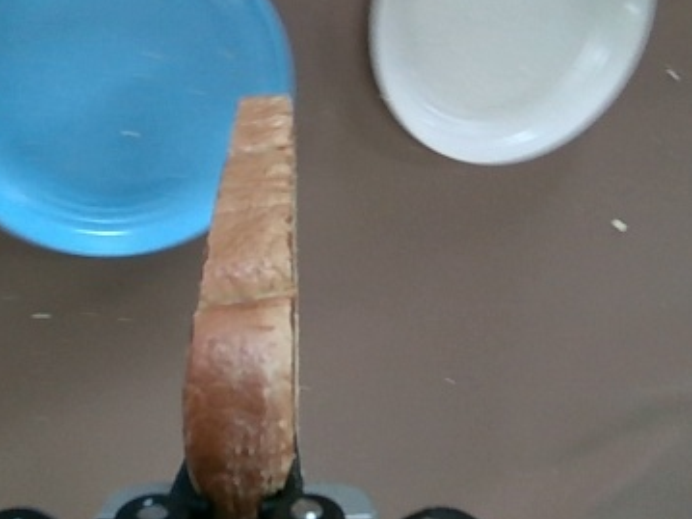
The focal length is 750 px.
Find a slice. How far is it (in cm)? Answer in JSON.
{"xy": [241, 350], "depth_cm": 11.4}
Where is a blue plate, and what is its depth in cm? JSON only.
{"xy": [91, 54], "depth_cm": 42.1}
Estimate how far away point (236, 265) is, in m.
0.130
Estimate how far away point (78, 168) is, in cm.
44.5
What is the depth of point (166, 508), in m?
0.118
